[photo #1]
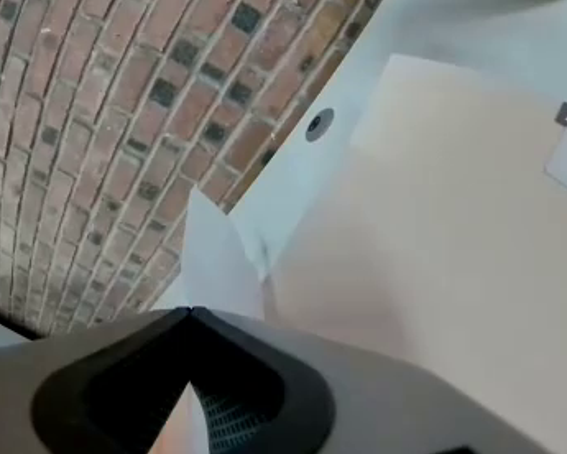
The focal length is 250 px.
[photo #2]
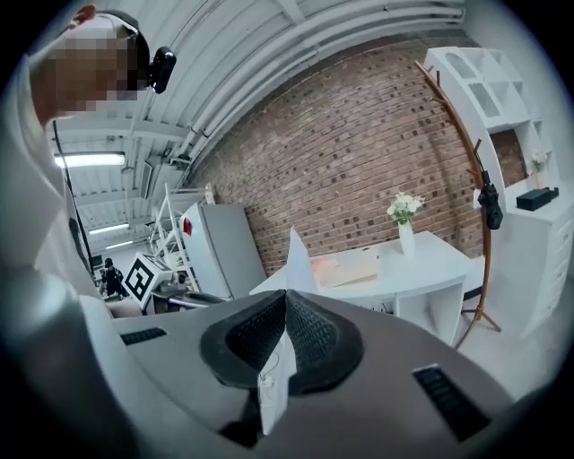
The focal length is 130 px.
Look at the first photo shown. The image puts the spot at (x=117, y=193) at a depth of 43 cm.
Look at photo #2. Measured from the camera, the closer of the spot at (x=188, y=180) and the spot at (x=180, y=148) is the spot at (x=180, y=148).
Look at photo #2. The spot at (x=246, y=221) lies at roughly 149 cm from the camera.
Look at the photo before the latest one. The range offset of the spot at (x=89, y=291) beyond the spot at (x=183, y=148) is 15 cm.
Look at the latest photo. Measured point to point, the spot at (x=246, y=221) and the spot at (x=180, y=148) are 159 cm apart.
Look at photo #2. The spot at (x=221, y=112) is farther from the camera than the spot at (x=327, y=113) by 23 cm.
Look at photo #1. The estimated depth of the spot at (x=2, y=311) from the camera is 55 cm.
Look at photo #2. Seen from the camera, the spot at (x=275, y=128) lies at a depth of 121 cm.
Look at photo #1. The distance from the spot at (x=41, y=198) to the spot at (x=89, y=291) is 33 cm.
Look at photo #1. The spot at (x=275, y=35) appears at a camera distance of 35 cm.
